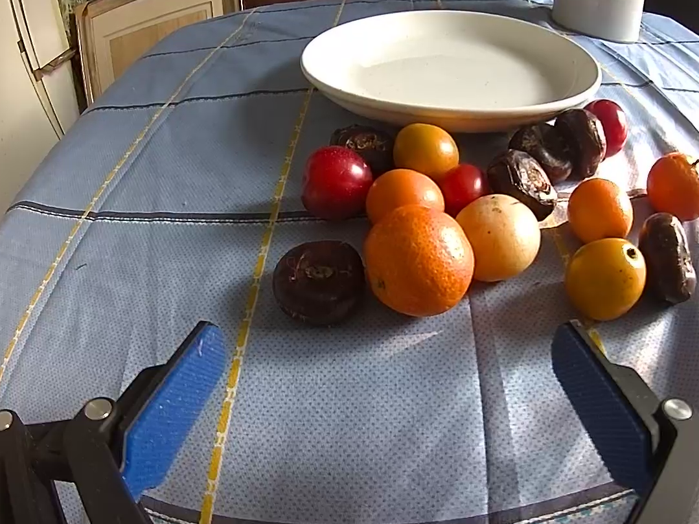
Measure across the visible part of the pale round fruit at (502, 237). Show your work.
Real size ~ 3.9 cm
Edge pixels: (489, 195), (514, 276)
Apparent size = sqrt((514 - 489)**2 + (276 - 195)**2) = 85 px
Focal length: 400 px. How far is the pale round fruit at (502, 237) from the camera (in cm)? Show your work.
Depth = focal length * real size / apparent size = 400 * 3.9 / 85 = 18.4 cm
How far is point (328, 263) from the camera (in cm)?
17.0
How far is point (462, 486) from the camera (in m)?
0.114
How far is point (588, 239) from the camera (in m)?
0.185
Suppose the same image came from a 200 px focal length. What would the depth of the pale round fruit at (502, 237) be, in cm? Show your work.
Depth = focal length * real size / apparent size = 200 * 3.9 / 85 = 9.2 cm
